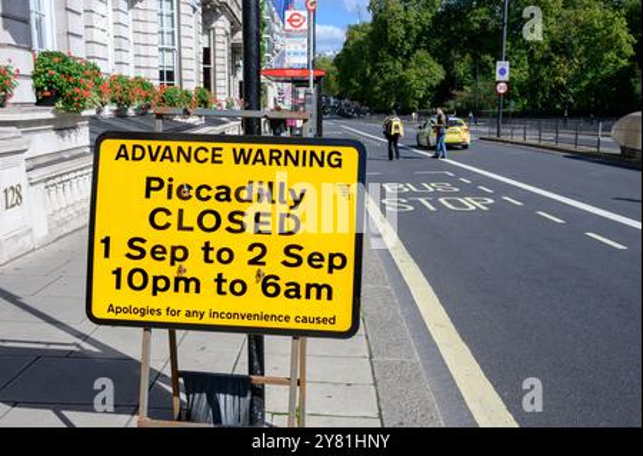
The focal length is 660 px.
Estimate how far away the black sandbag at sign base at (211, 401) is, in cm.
337.7
